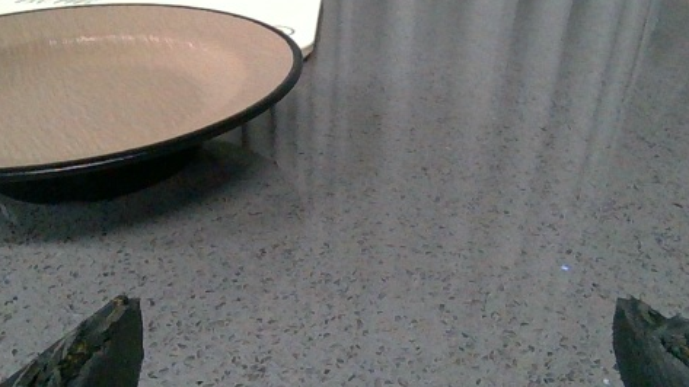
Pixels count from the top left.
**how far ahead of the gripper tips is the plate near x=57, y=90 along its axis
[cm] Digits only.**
23.9

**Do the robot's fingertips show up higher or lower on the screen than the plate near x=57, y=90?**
lower

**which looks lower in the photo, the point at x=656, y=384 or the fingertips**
the point at x=656, y=384

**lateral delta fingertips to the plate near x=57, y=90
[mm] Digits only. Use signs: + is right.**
-159

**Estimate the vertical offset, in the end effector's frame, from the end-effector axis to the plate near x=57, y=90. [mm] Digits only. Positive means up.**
-50

